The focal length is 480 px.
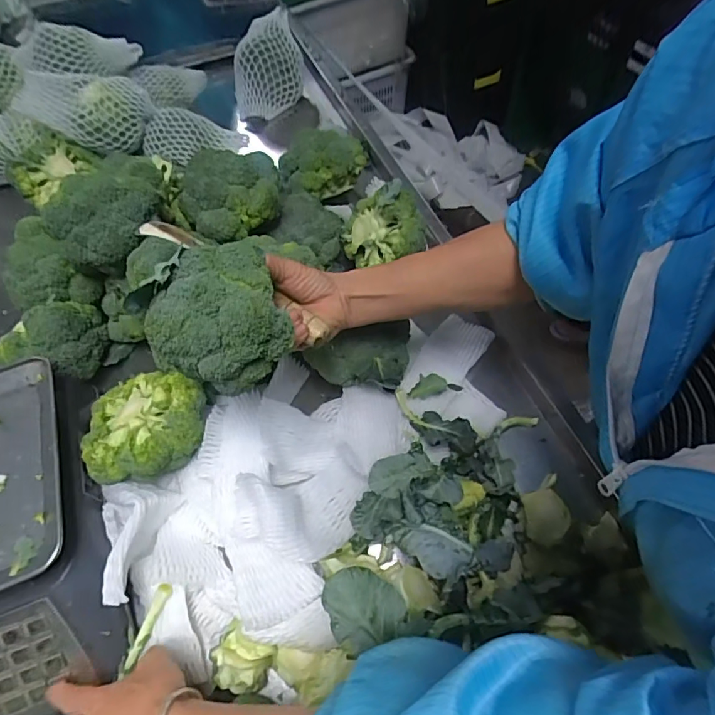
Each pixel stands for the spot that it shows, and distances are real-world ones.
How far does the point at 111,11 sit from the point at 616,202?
943 mm

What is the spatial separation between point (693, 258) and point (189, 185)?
525mm

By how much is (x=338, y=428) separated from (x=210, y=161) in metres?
0.347

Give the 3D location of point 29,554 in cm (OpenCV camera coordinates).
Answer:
(-29.2, 17.5, 42.9)

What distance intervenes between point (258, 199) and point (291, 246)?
2.67 inches

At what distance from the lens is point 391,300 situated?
463 mm

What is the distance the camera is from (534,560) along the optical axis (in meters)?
0.488

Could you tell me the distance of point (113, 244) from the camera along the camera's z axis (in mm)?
533

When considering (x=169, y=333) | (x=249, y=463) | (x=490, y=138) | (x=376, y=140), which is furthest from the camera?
(x=490, y=138)

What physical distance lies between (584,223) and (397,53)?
175.8 cm

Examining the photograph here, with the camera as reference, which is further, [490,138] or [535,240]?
[490,138]

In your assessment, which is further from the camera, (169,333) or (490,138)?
(490,138)

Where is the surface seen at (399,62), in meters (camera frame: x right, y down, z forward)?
(0.156, -1.107, 1.811)

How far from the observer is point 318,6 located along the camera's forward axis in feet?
4.862

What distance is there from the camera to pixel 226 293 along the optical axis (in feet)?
1.144

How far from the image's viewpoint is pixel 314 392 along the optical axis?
2.016ft

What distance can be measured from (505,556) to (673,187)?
0.319m

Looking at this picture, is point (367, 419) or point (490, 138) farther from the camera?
point (490, 138)

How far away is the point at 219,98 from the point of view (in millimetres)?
971

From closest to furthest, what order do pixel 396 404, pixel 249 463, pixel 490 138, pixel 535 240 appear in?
pixel 535 240 < pixel 249 463 < pixel 396 404 < pixel 490 138

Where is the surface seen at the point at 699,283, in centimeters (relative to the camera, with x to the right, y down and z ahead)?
(16.6, -3.6, 23.4)

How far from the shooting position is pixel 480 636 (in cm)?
41.8

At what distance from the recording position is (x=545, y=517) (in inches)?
18.78
